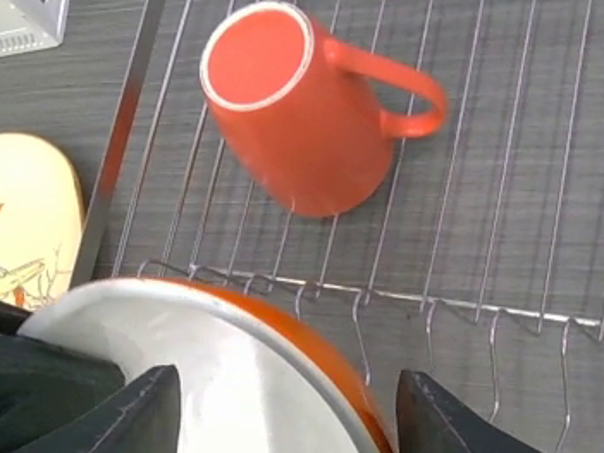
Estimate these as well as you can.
The real-world length of the orange handled mug comes to approximately 0.116 metres.
The actual distance between the dish rack at column 579, row 254 and the orange handled mug at column 303, row 123 is close to 0.167 metres.
The distance between the lens and the orange handled mug is 0.311 metres.
